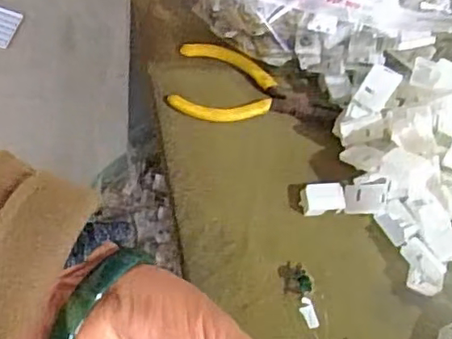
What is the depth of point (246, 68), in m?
0.413
